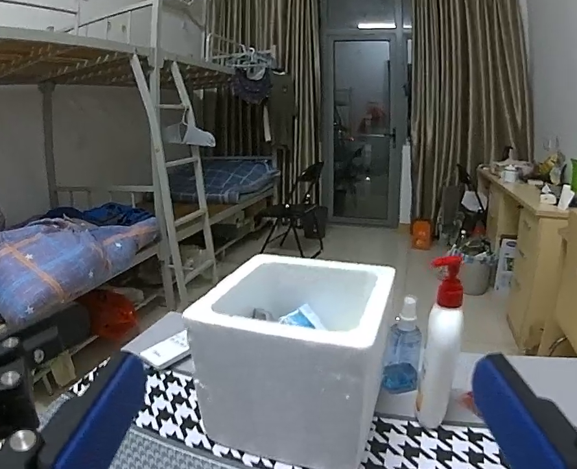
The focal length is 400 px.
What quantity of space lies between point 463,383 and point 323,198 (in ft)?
12.321

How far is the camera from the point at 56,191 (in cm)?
240.3

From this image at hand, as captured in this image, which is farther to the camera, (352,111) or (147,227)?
(352,111)

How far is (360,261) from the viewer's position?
3.144 m

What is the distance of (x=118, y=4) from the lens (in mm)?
2722

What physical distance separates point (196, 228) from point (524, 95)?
3.161 m

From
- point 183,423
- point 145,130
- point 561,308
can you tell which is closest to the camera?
point 183,423

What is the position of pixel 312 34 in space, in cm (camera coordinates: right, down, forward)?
(22.5, -200.3, 363.2)

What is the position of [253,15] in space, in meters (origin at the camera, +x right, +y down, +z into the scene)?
(-0.398, -2.328, 3.765)

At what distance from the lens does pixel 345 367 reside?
0.303m

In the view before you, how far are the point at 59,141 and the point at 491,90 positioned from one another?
3.681 metres

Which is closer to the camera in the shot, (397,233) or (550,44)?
(550,44)

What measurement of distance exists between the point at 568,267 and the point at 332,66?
3.331 metres

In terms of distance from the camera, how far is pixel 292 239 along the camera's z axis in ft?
12.127

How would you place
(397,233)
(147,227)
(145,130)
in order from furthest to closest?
(397,233) → (145,130) → (147,227)

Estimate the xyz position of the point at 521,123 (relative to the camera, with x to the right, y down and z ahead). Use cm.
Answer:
(218.9, -106.4, 319.4)

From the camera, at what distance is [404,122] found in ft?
12.324

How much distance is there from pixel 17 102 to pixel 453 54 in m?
3.613

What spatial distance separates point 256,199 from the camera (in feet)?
11.486

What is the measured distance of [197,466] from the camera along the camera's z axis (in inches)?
13.99

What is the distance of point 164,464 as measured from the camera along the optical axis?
354 millimetres

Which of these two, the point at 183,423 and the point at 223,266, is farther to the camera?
the point at 223,266

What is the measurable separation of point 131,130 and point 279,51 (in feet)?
5.558
